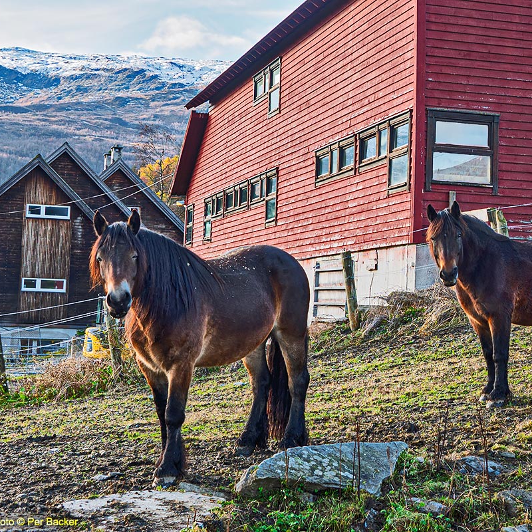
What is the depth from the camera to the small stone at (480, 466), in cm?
474.6
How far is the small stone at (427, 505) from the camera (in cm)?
421.1
